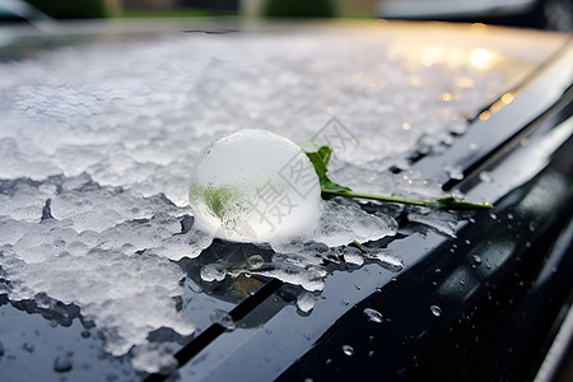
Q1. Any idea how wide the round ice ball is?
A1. Around 5.4 cm, I'd say.

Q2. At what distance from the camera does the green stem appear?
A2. The camera is 33.7 cm from the green stem.

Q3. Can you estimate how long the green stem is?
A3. Around 8.0 cm, longest side.

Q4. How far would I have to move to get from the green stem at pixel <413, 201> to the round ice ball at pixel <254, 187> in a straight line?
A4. Just about 8.3 cm.

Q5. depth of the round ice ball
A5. The depth is 29.7 cm.

